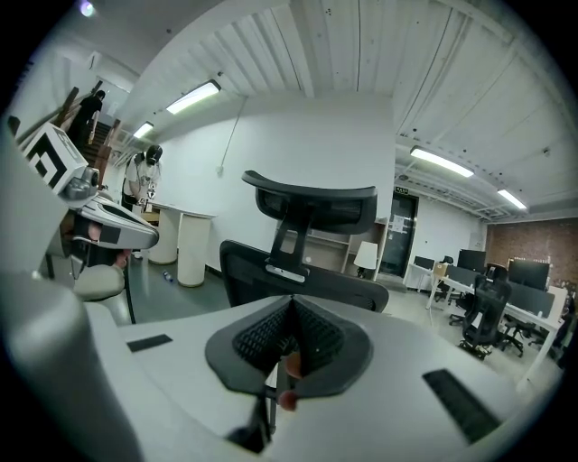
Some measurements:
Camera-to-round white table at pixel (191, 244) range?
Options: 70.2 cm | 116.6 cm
116.6 cm
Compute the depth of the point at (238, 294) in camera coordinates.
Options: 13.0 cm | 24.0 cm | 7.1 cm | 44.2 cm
44.2 cm
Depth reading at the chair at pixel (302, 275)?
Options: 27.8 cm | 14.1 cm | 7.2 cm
27.8 cm
